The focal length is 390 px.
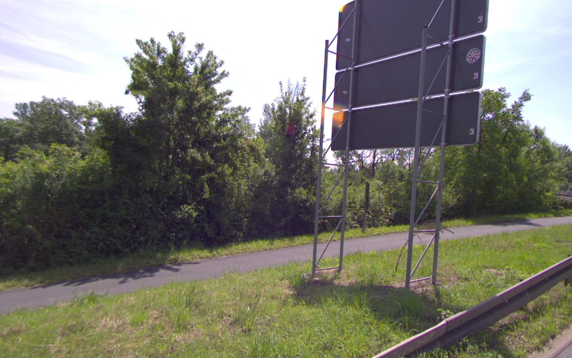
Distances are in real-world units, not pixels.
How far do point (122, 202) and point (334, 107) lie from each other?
6652mm

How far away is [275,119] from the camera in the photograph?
53.5 ft

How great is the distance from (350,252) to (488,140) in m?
15.5

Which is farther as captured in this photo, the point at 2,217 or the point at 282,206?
the point at 282,206

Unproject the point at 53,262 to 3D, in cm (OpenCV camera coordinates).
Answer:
(-572, 197, 941)

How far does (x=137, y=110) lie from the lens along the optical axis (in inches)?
429

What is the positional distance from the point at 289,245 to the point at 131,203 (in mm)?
4918

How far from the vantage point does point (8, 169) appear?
34.1 ft

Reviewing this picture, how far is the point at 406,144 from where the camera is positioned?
6752mm

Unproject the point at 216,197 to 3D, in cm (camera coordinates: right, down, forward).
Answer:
(-223, 58, 1255)

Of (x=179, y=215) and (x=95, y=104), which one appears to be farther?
(x=179, y=215)

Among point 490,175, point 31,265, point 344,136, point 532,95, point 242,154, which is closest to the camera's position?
point 344,136

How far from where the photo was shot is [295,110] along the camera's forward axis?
1552 centimetres

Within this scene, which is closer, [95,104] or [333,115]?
[333,115]

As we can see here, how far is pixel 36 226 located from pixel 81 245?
113 cm

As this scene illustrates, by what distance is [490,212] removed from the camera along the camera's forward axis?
22704mm

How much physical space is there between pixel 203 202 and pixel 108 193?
10.3ft

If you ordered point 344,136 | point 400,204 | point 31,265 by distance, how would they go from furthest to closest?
point 400,204 → point 31,265 → point 344,136

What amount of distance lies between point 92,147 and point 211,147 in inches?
155

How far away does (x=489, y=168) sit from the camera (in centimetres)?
2062

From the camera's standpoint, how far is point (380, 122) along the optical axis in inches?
285

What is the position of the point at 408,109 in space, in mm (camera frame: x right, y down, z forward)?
(2097, -1139, 6840)

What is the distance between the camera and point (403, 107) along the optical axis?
687 centimetres
